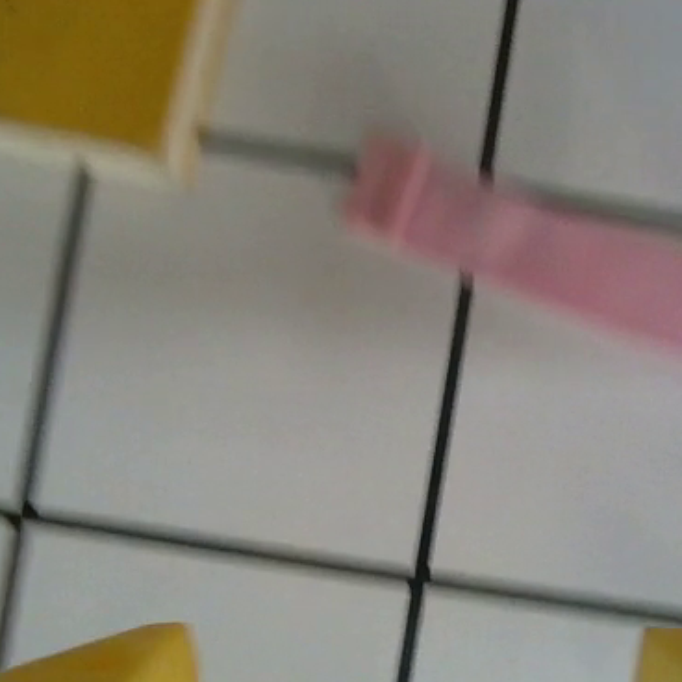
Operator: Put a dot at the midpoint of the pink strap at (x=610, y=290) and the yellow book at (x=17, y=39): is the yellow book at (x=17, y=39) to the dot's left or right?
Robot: Left
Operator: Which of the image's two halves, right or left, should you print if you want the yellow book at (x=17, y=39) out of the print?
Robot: Right
